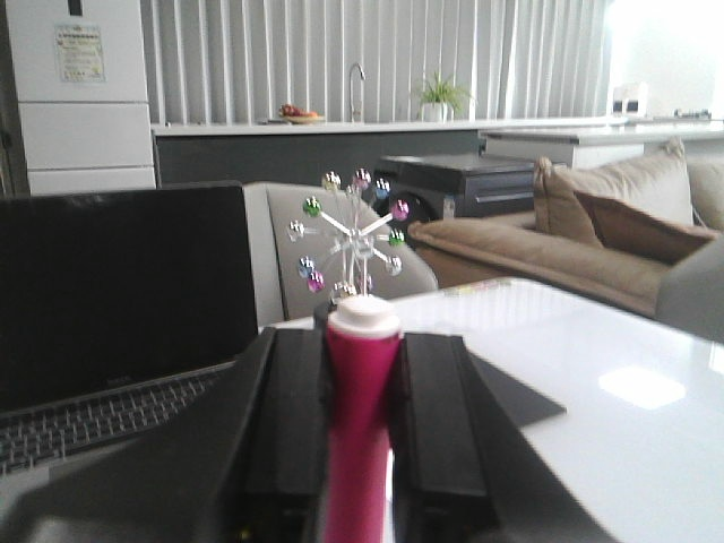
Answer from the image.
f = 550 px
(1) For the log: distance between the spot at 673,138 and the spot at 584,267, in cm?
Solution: Approx. 112.3 cm.
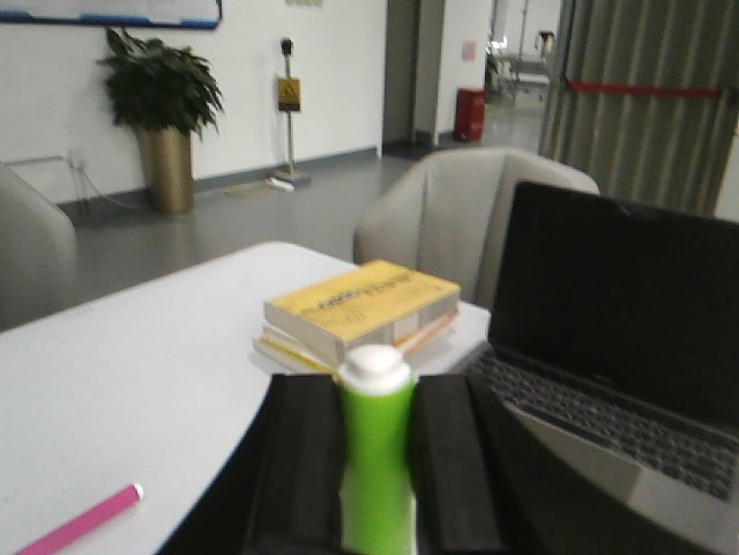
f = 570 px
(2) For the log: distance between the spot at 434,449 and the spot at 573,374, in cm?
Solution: Approx. 62.4 cm.
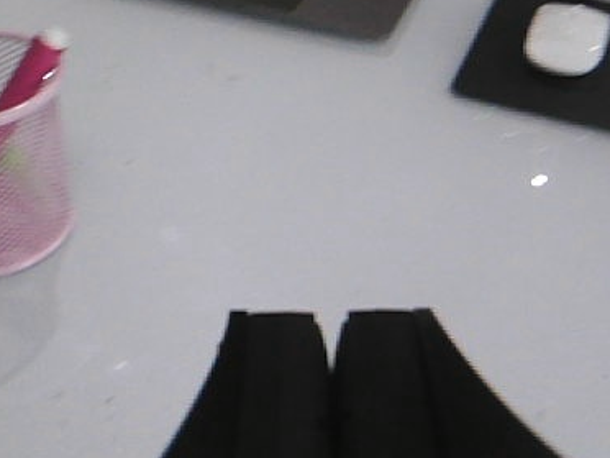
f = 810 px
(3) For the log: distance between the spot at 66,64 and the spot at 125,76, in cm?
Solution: Approx. 4.7 cm.
